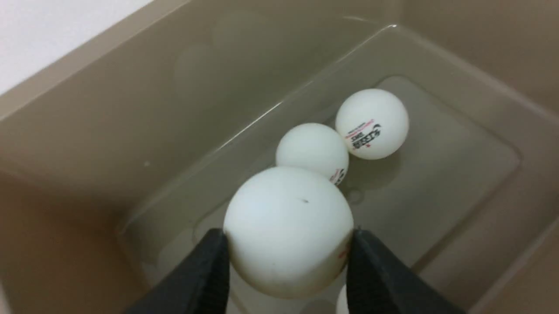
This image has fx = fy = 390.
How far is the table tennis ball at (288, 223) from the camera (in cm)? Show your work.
Real span ≈ 3.9 cm
Endpoints: (273, 296), (300, 168)
Span in pixels = √((300 - 273)² + (296 - 168)²) = 131 px
Distance = focal length × real span / span in pixels = 390 × 3.9 / 131 = 11.6 cm
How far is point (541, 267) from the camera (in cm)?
20.3
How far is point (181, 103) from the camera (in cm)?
22.1
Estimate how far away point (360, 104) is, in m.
0.224
